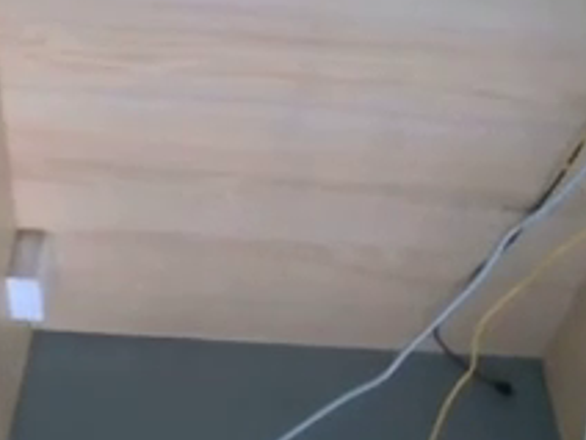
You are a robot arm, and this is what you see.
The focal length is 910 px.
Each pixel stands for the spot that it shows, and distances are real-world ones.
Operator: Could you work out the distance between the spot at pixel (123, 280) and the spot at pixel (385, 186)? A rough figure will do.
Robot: 37 cm
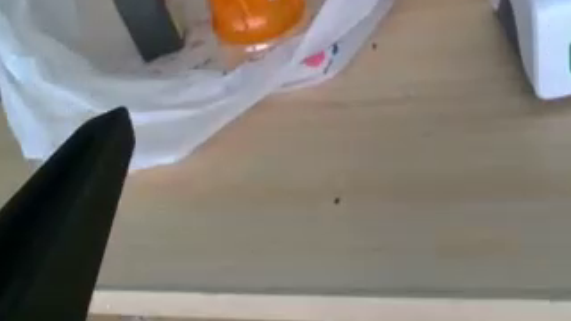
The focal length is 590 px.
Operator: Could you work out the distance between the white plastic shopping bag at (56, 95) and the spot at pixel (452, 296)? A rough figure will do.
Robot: 26 cm
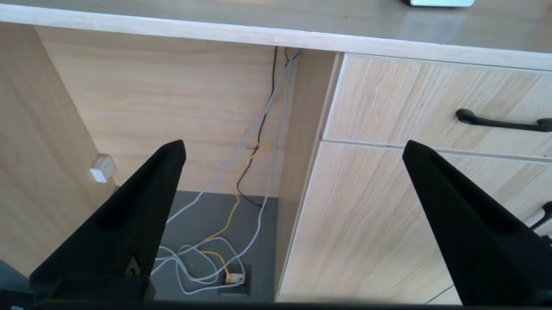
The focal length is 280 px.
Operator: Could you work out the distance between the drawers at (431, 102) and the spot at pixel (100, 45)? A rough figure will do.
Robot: 90 cm
